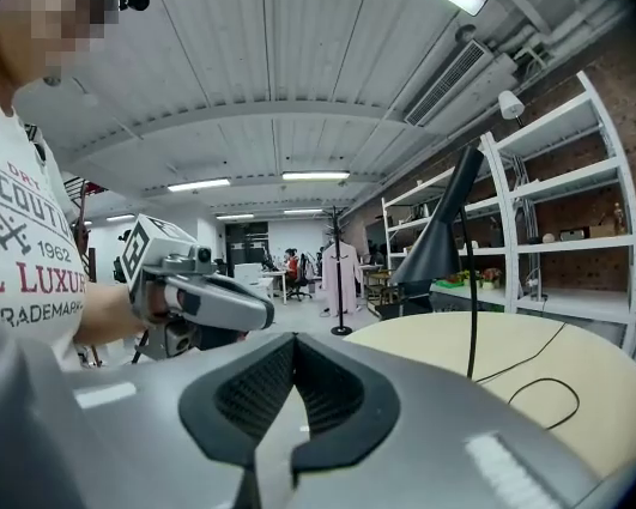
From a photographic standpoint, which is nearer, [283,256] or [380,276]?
[380,276]

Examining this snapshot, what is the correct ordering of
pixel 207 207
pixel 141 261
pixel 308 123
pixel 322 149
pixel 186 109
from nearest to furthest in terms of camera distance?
pixel 141 261, pixel 186 109, pixel 308 123, pixel 322 149, pixel 207 207

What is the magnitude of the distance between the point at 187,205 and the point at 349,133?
4446mm

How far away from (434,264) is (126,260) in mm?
457

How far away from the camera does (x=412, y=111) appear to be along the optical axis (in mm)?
1682

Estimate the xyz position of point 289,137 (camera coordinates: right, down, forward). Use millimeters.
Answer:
(-393, -1762, 2393)

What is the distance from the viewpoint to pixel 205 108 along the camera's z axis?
1492mm

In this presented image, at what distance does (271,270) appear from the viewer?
13.358 feet

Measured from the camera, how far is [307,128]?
89.10 inches

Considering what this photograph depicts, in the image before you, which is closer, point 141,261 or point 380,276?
point 141,261

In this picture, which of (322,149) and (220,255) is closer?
(322,149)

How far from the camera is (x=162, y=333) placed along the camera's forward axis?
0.484 ft

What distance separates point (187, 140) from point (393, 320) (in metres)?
3.192

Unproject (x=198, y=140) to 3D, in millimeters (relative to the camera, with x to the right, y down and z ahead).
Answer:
(-1721, -1690, 2032)

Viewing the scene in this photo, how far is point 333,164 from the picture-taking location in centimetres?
342.6

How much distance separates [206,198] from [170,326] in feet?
16.470

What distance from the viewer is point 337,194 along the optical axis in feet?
15.022

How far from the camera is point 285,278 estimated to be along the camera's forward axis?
425.0cm

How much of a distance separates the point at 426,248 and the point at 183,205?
5.603 meters

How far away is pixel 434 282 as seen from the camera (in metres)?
2.097

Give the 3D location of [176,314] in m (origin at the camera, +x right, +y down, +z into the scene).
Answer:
(-0.155, 0.069, 0.161)

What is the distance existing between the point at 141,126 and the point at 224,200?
303.2 cm

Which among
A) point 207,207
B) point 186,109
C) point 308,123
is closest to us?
point 186,109
